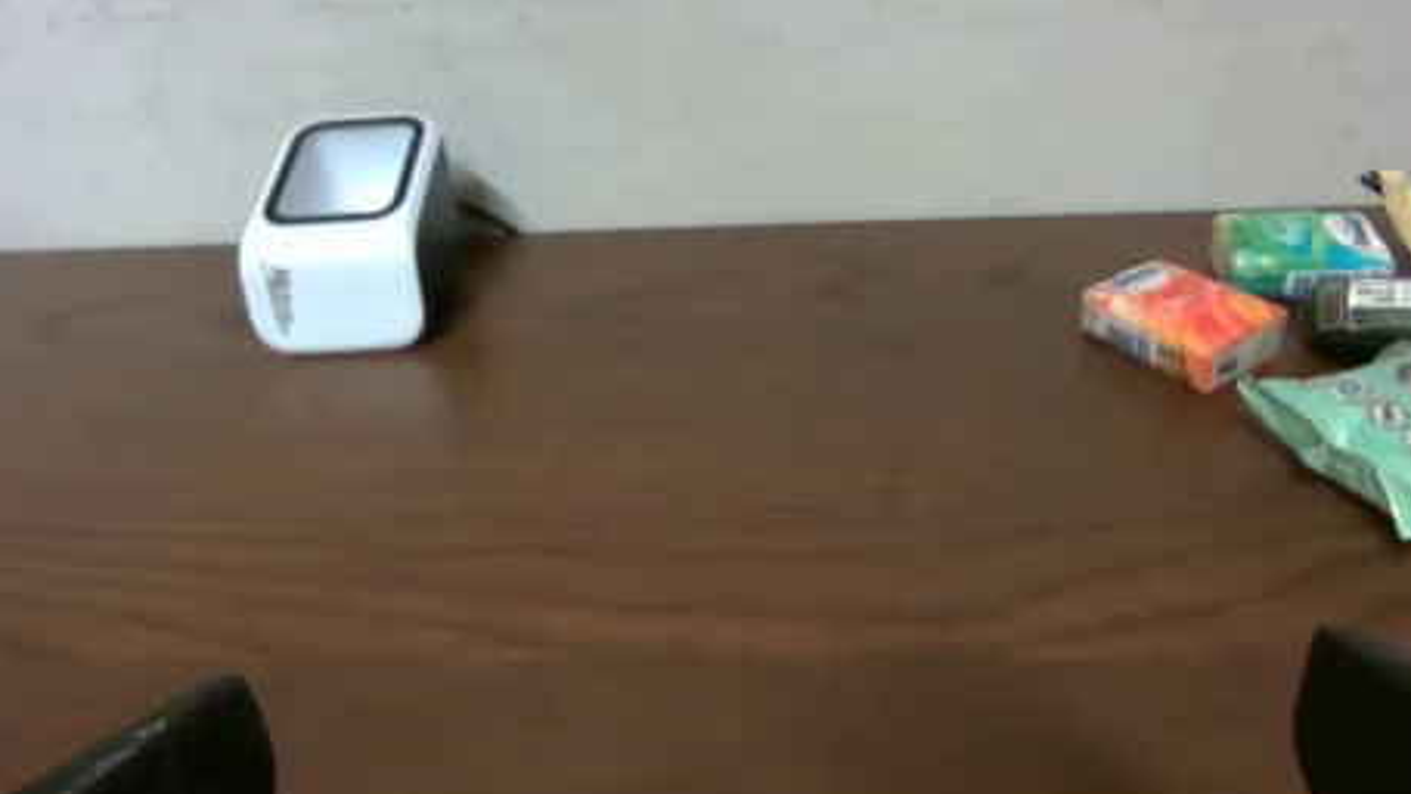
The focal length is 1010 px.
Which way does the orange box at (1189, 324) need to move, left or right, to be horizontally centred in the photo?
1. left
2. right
1
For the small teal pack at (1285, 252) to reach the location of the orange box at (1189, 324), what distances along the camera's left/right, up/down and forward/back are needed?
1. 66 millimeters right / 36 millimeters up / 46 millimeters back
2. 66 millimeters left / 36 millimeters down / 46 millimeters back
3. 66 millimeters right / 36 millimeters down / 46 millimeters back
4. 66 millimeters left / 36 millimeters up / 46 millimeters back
2
